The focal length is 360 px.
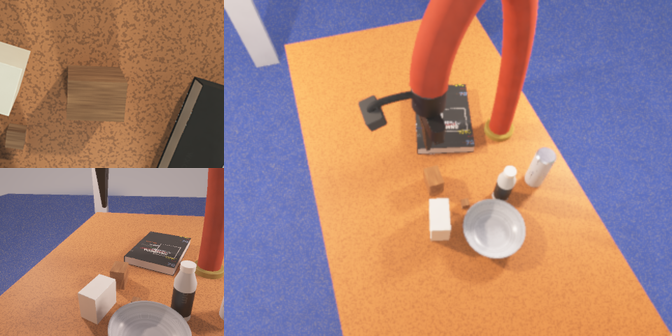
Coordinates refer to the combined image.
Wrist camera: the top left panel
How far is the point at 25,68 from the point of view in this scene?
15.49 inches

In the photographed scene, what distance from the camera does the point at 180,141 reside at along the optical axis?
1.343 feet

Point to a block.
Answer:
[96, 93]

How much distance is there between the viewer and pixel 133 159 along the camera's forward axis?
44.3 cm

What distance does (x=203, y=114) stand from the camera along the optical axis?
40.2 cm

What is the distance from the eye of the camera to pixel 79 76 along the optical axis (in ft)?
1.177

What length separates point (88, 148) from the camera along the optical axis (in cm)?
43.2

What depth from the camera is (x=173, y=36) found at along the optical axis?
40.1 cm
